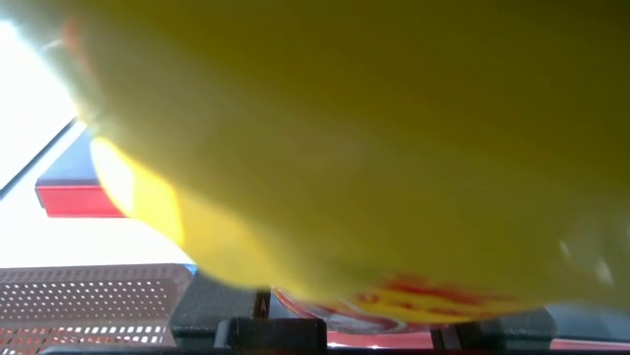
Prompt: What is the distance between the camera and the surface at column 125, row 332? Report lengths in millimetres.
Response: 385

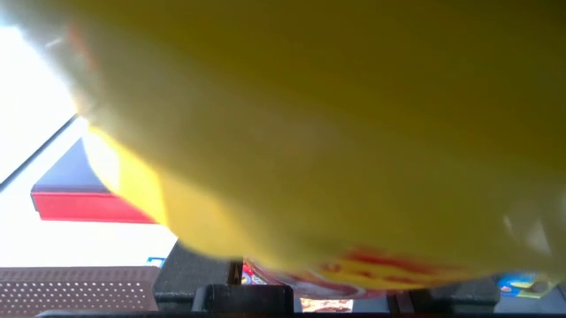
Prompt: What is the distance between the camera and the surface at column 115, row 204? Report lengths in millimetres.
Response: 360

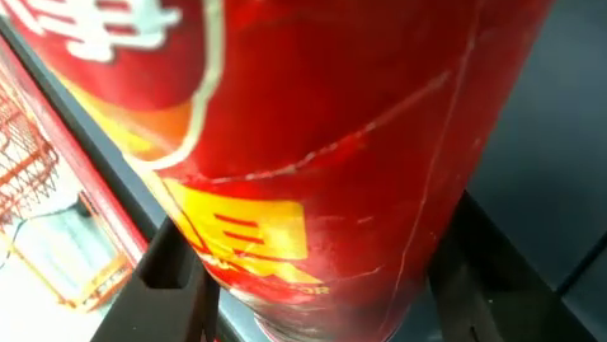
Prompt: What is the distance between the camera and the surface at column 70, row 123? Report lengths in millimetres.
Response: 296

